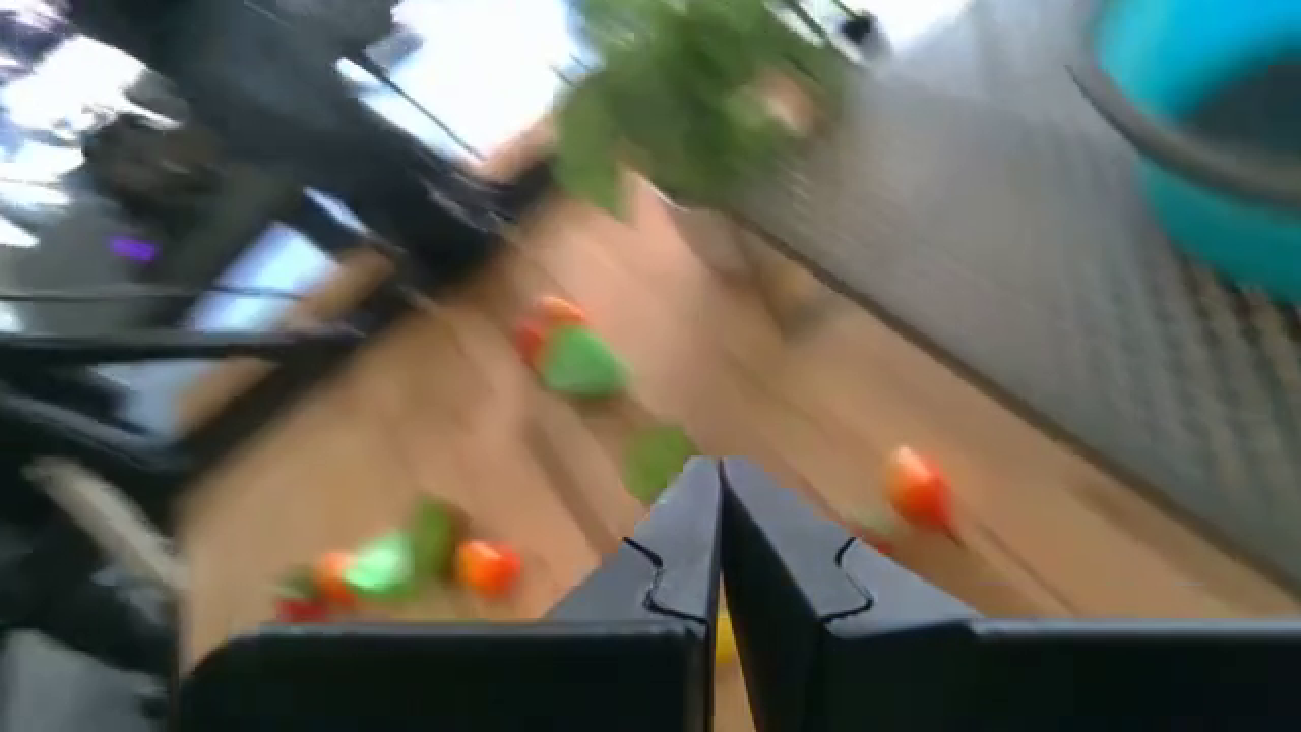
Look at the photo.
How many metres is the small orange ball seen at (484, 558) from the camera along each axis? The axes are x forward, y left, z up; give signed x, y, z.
(0.427, 0.117, -0.125)
